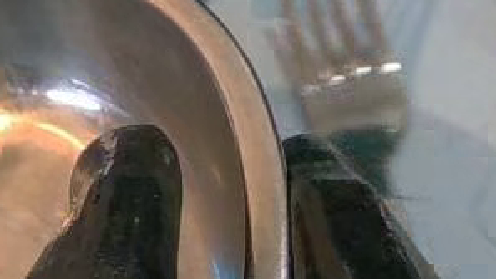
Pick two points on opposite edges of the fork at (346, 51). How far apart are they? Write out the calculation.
True size: about 2.5 cm
Endpoints: (286, 75), (386, 36)
Size in the image = sqrt((386 - 286)^2 + (75 - 36)^2) = 107 px
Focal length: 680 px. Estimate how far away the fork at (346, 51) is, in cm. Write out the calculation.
Distance from the camera = focal length * true size / size in the image = 680 * 2.5 / 107 = 15.9 cm
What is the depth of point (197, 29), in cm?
11.6
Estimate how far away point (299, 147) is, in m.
0.10
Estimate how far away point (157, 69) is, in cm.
13.7
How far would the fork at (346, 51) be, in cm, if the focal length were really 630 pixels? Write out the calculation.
Distance from the camera = focal length * true size / size in the image = 630 * 2.5 / 107 = 14.7 cm
